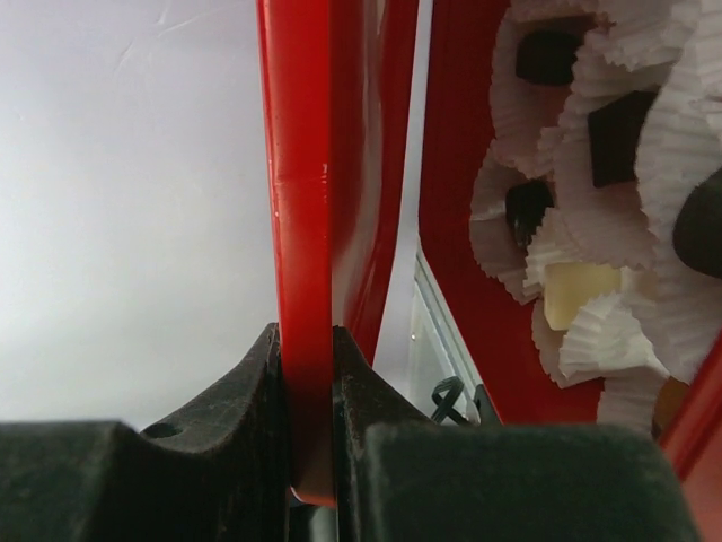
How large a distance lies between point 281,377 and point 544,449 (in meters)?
0.078

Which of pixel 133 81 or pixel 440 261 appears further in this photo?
pixel 133 81

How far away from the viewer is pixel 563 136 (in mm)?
192

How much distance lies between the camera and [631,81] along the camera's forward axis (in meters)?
0.166

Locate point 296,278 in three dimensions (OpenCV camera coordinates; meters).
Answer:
(-0.012, 0.001, 0.091)

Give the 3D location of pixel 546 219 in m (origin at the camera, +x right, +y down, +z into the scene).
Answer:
(0.077, -0.021, 0.209)

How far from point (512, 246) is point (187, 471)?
0.751 feet

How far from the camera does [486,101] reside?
0.791 ft

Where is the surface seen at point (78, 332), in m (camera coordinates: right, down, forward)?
(-0.308, 0.067, 0.512)

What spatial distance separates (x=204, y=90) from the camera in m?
0.394

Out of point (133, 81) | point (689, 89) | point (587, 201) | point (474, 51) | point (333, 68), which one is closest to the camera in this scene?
point (333, 68)

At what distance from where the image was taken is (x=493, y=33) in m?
0.225

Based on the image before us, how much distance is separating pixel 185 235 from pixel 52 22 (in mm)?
201

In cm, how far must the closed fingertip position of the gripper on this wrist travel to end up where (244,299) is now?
39.0

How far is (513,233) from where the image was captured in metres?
0.247

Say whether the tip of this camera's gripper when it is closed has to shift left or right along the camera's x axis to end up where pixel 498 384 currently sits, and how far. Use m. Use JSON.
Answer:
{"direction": "right", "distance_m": 0.069}

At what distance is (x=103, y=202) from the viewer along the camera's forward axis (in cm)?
43.5

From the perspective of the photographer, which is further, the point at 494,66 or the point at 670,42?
the point at 494,66

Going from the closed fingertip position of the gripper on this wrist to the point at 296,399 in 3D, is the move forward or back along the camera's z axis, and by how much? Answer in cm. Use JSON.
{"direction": "back", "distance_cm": 4.6}

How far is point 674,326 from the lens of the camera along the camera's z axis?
14.4 centimetres

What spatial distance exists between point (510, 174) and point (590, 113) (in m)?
0.067

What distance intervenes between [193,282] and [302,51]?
46.1 cm

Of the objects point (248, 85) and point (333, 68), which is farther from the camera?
point (248, 85)

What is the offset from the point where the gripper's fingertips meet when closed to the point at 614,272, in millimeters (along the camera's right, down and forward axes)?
(105, -19, 32)

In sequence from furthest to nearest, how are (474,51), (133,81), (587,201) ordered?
(133,81) > (474,51) > (587,201)

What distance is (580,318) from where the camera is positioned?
18.2cm

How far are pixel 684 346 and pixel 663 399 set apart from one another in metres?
0.021
